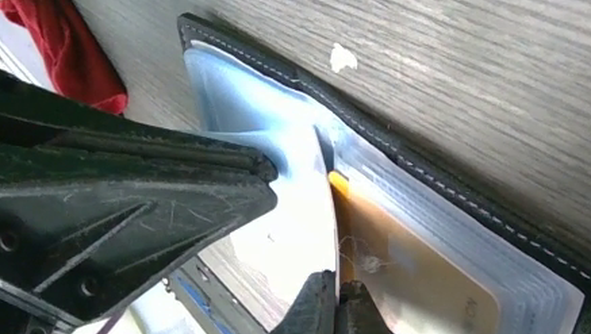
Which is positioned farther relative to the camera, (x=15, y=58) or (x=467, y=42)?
(x=15, y=58)

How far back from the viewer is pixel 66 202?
0.17 metres

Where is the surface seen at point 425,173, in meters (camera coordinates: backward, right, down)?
(-0.126, 0.028, 0.002)

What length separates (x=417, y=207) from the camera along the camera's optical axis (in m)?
0.13

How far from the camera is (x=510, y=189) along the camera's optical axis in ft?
0.36

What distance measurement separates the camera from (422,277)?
13.8 centimetres

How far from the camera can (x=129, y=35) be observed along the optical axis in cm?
27.4

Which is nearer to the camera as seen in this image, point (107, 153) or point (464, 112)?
point (464, 112)

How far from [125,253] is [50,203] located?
0.03 metres

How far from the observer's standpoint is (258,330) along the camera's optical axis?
1.072 feet

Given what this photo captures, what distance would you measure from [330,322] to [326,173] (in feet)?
0.19

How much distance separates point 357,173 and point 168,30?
0.12m

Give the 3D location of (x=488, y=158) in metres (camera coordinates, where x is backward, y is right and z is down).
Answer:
(-0.111, 0.038, -0.002)

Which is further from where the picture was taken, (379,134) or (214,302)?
(214,302)

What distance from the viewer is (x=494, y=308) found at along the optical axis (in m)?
0.12

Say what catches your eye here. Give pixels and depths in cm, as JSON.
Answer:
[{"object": "thin sheet", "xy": [327, 234], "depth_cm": 16.8}]

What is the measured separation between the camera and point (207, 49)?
0.19 meters

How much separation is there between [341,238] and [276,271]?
3.46 inches
